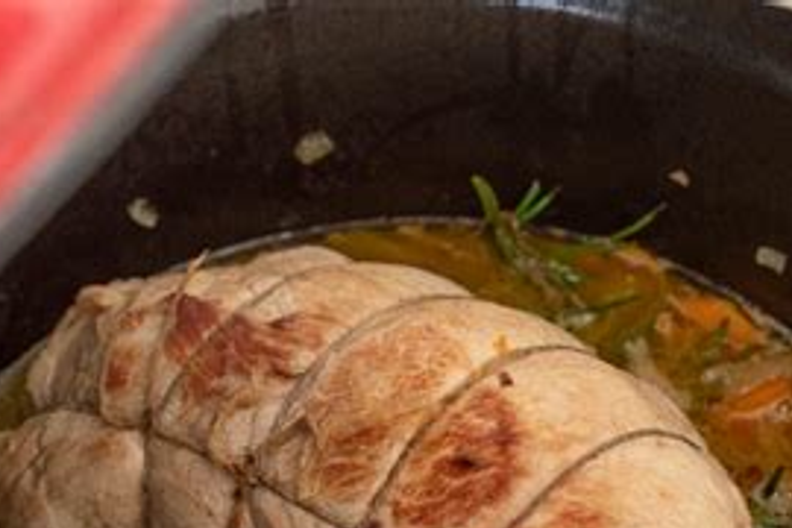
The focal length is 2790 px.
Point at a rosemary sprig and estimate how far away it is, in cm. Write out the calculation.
Location: (544, 259)
Endpoints: (473, 189), (623, 303)
Apparent size = √((623 - 473)² + (303 - 189)²) = 188 px
Real size ≈ 5.2 cm
Distance = focal length × real size / apparent size = 2790 × 5.2 / 188 = 77.2 cm
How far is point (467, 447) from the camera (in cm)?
62.9
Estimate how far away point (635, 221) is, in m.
0.773
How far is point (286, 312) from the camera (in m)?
0.674
